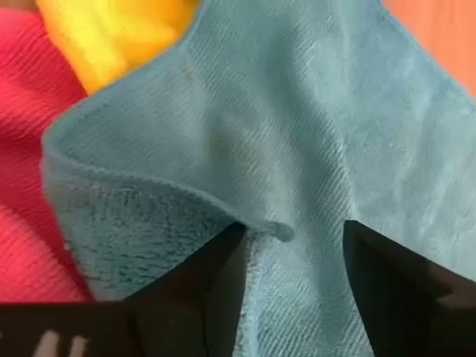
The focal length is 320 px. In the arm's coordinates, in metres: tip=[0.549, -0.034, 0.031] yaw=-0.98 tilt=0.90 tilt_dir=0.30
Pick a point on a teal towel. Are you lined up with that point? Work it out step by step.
Teal towel: at (342, 130)
Spot straight below the gripper: (272, 251)
Error right in the image ≈ 0.042 m
Error up in the image ≈ 0.071 m
Image right, in the arm's axes = (cos(yaw), sin(yaw)) = (cos(-0.98), sin(-0.98)) = (0.557, -0.830)
Image up, in the arm's axes = (-sin(yaw), cos(yaw)) = (0.830, 0.557)
Move = error right × image right + error up × image up = 0.042 × (0.557, -0.830) + 0.071 × (0.830, 0.557) = (0.082, 0.005) m
Target = tip + move = (0.549, -0.034) + (0.082, 0.005) = (0.631, -0.029) m
Length of the move = √(0.082² + 0.005²) = 0.082 m
Lined up (within 0.02 m)? 0.082 ≥ 0.02, so no
